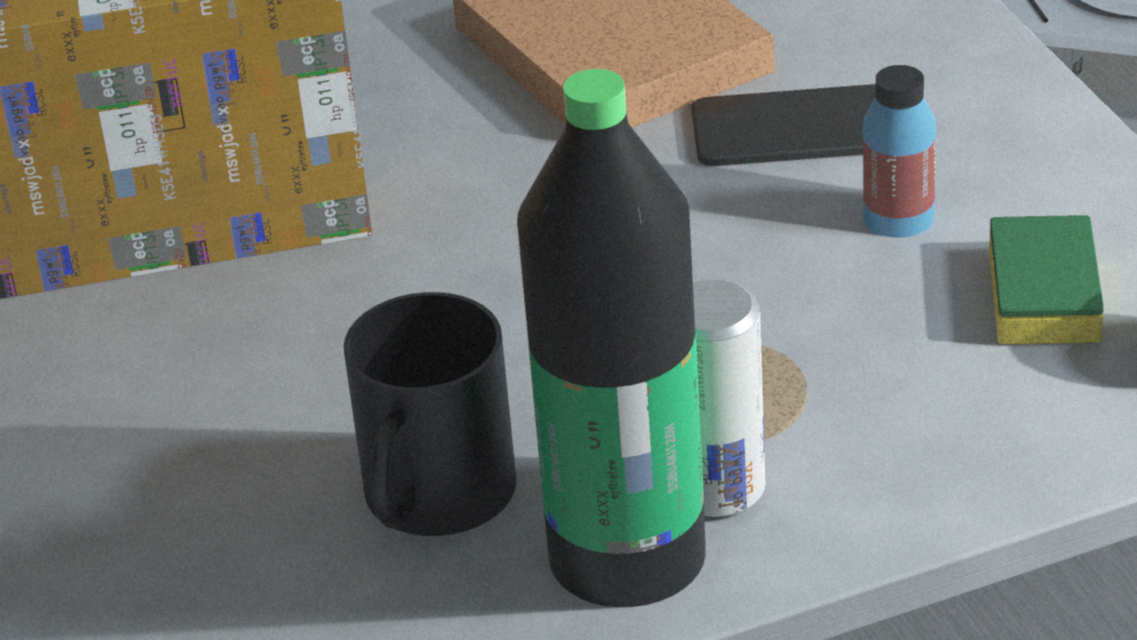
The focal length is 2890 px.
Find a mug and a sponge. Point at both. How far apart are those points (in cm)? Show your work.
Mug: pixel (432, 432), depth ~ 158.5 cm
Sponge: pixel (1045, 280), depth ~ 173.5 cm
Offset across the image ~ 37.1 cm
Depth offset = 173.5 - 158.5 = 15.0 cm
Straight-line distance = sqrt(offset across the image**2 + depth offset**2) = sqrt(37.1**2 + 15.0**2) = 40.0 cm
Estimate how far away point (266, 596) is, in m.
1.601
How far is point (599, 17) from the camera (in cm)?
199.6
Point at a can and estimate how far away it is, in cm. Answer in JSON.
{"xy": [729, 396], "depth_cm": 157.1}
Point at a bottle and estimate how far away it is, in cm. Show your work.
Location: (613, 357)
Edges: (528, 342), (695, 333)
Apparent size = sqrt((695 - 528)**2 + (342 - 333)**2) = 167 px
True size ~ 8.6 cm
Distance = focal length * true size / apparent size = 2890 * 8.6 / 167 = 148.8 cm
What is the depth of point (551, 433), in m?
1.521
